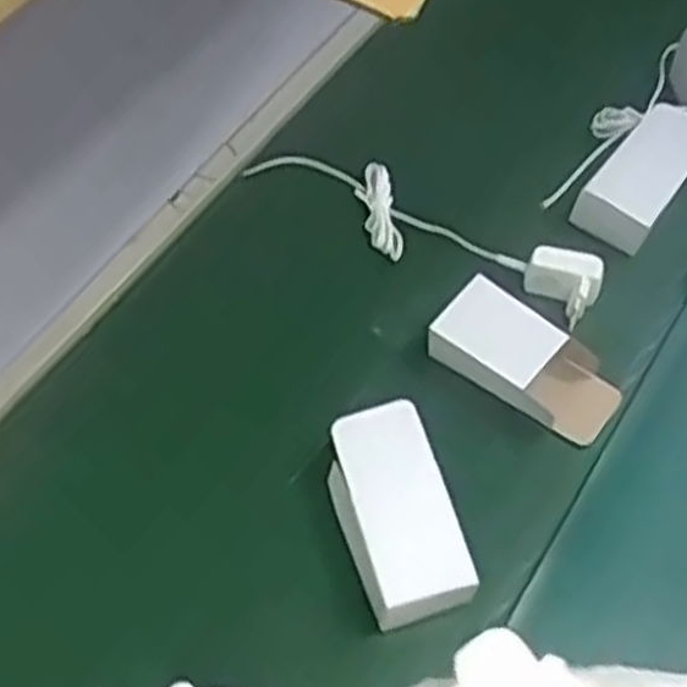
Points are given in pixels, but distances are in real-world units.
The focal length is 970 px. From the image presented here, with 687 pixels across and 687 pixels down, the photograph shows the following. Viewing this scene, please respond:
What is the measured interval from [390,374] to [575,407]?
14.8 centimetres

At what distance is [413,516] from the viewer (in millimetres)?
657

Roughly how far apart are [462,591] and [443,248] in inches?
12.03

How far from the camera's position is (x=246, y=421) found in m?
0.726

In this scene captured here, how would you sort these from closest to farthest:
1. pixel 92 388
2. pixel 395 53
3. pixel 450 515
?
pixel 450 515 → pixel 92 388 → pixel 395 53

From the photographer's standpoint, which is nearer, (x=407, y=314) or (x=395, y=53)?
(x=407, y=314)

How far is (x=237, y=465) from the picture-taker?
71.6 cm

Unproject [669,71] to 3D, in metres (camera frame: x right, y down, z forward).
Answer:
(0.321, -0.268, 0.946)

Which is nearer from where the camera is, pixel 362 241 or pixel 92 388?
pixel 92 388

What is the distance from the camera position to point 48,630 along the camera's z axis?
738 mm

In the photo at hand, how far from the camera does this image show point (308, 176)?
2.872 ft

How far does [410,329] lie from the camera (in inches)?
30.95

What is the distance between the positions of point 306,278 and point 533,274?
187mm

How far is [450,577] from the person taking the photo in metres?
0.631

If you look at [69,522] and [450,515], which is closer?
[450,515]

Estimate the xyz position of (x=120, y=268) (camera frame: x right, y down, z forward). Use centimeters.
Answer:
(-19.2, -6.5, 85.0)

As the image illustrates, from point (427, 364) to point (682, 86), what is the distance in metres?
0.417

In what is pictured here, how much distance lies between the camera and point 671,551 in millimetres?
813

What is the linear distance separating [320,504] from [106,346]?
0.641 feet

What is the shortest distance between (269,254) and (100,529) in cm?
25.8

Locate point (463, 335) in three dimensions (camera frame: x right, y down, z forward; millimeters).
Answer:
(92, -6, 737)

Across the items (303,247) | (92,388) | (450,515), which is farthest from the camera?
(303,247)

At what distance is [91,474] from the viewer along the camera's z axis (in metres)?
0.739
